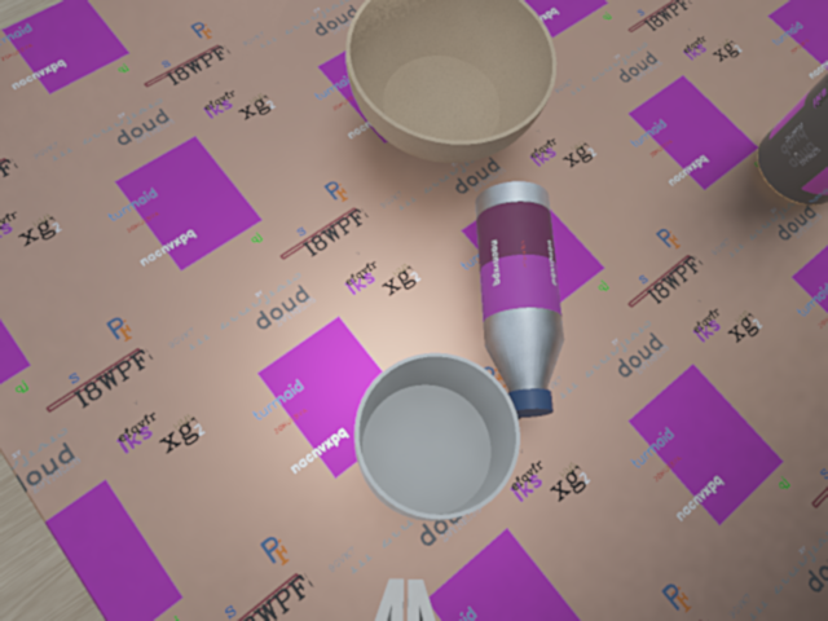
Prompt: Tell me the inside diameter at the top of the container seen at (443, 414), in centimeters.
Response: 9.3 cm.

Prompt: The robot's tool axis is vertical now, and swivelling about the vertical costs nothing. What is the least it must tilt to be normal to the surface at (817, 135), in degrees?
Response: 90 deg.

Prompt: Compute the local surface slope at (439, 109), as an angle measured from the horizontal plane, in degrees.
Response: 0 deg.

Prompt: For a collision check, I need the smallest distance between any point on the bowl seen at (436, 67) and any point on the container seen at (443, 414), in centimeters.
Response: 14.7 cm.

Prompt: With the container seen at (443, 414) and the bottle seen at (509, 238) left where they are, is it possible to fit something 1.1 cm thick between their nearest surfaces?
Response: No.

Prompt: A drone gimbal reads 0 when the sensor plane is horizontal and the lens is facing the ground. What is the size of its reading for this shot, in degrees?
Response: 21 deg.

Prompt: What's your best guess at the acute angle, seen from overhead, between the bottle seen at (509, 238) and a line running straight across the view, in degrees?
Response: 88 deg.

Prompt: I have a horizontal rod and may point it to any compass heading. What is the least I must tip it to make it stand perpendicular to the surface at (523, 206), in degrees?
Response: 89 deg.

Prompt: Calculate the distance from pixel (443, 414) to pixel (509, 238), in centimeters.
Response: 12.7 cm.

